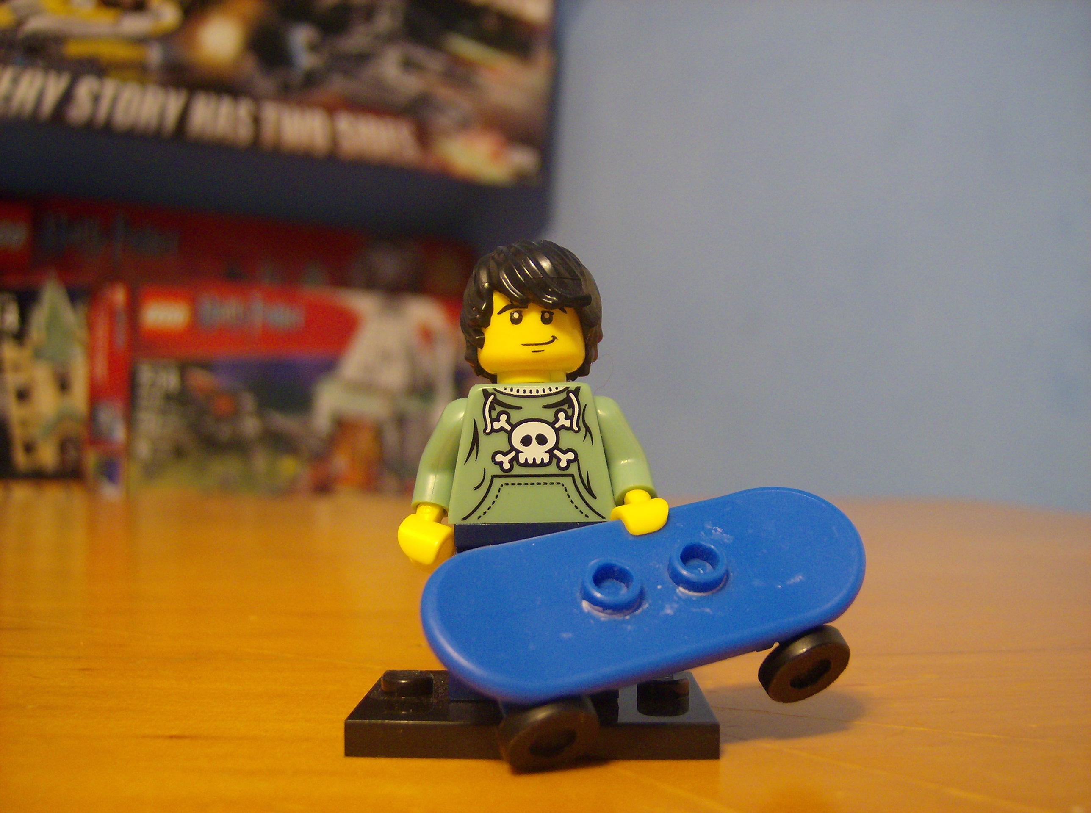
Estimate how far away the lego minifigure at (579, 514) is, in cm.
10.6
